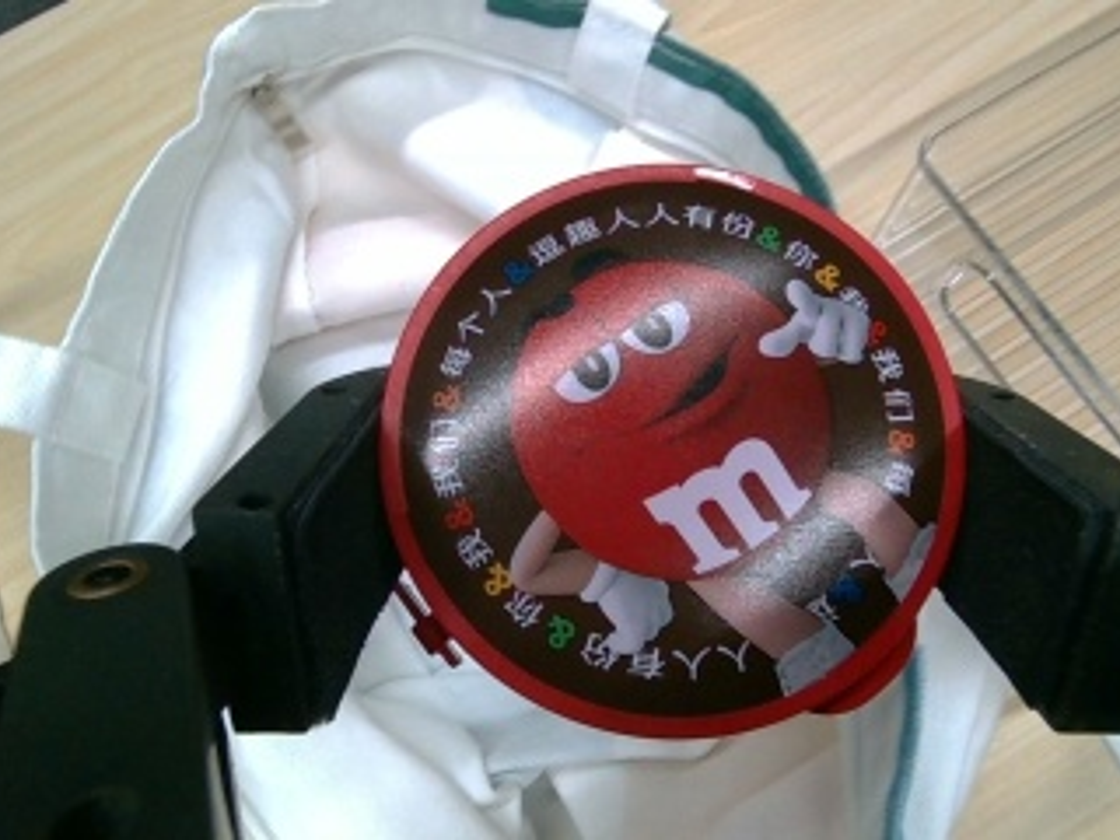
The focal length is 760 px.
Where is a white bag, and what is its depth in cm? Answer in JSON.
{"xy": [400, 113], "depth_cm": 26.9}
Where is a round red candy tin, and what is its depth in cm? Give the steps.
Pixel: (673, 428)
Edges: (383, 451), (960, 451)
Size in the image = 960 - 383 = 577 px
True size ~ 5.9 cm
Depth = focal length * true size / size in the image = 760 * 5.9 / 577 = 7.8 cm
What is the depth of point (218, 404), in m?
0.237
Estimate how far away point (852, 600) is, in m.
0.073
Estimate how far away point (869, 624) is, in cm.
7.2
